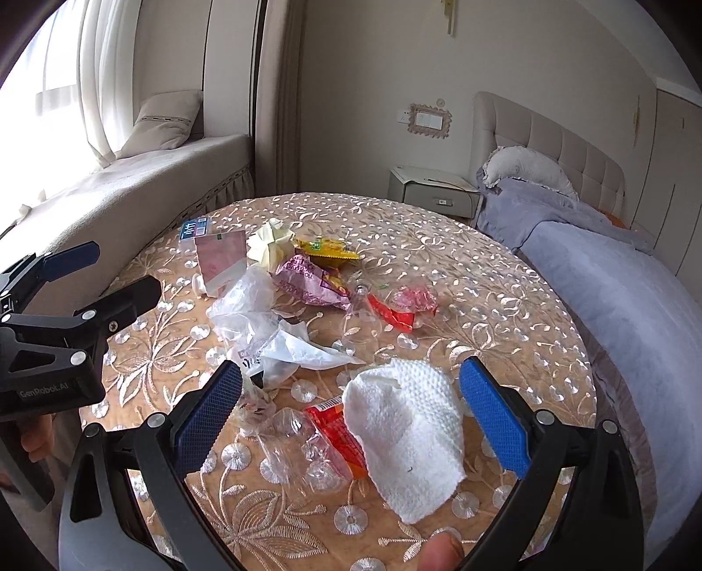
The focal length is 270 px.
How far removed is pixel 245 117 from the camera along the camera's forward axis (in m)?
0.958

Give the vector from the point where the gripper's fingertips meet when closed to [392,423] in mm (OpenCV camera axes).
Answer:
(27, 54, 37)

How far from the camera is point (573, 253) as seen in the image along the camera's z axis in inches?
29.23

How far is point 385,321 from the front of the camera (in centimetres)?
30.9

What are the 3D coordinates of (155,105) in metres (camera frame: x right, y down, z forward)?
(-0.903, -0.853, 0.780)

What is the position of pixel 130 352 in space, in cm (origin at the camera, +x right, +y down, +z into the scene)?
(-25.0, 7.1, 22.6)

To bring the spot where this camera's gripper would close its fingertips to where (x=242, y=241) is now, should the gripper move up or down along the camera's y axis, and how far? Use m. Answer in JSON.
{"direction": "up", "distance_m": 0.080}

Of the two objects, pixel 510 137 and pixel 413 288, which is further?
pixel 510 137

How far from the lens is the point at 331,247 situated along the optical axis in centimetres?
35.5

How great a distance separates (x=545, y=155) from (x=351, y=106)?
1.342 m

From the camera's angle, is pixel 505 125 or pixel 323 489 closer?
pixel 323 489

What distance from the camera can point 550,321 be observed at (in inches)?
13.02

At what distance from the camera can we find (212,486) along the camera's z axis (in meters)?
0.145

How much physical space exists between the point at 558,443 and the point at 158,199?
0.657m

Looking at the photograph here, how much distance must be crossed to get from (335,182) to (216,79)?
95.3 centimetres

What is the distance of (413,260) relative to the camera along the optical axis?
42.9 centimetres

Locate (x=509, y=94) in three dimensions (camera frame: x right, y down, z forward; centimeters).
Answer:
(103.8, -127.1, 118.5)

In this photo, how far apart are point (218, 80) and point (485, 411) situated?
4.553 ft

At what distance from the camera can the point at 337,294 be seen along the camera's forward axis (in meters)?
0.304

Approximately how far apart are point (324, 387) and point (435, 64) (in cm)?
175.5

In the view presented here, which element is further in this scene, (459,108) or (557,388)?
(459,108)

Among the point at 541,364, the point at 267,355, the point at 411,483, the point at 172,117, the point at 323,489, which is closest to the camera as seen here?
the point at 411,483

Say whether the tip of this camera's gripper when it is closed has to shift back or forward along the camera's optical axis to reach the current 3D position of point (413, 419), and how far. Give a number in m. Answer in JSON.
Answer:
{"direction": "forward", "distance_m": 0.038}

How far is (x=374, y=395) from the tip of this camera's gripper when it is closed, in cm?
6.4

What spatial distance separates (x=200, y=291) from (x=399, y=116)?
153.4cm

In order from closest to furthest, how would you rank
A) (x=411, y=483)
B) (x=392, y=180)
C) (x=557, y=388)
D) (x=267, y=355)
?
(x=411, y=483), (x=267, y=355), (x=557, y=388), (x=392, y=180)

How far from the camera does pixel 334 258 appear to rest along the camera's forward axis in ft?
1.169
